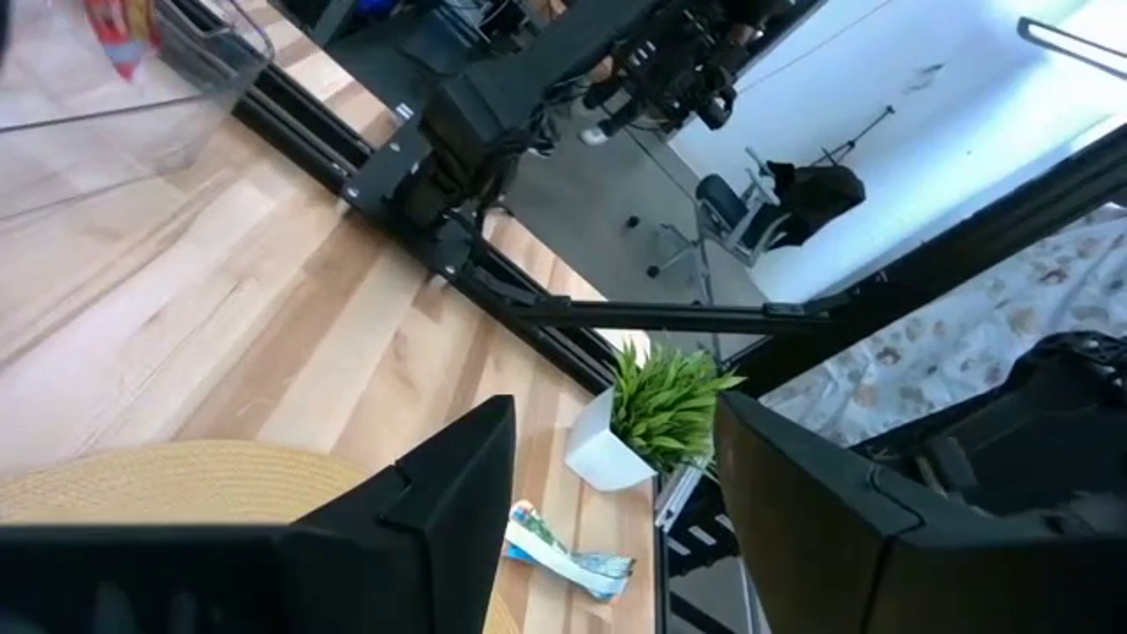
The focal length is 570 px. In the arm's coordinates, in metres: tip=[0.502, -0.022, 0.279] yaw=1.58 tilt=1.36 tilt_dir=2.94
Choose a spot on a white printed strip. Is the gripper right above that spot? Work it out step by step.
White printed strip: at (522, 538)
Going straight down, the gripper lands: below the picture
Offset right in the picture ≈ 0.175 m
Offset up in the picture ≈ 0.166 m
Picture right, in the arm's axes = (cos(yaw), sin(yaw)) = (cos(1.58), sin(1.58)) = (-0.009, 1.000)
Picture up, in the arm's axes = (-sin(yaw), cos(yaw)) = (-1.000, -0.009)
Move = offset right · picture right + offset up · picture up = 0.175 · (-0.009, 1.000) + 0.166 · (-1.000, -0.009) = (-0.168, 0.174) m
Target = tip + move = (0.502, -0.022) + (-0.168, 0.174) = (0.334, 0.152) m
Distance to move = √((-0.168)² + 0.174²) = 0.242 m
Lined up (within 0.02 m)? 0.242 ≥ 0.02, so no
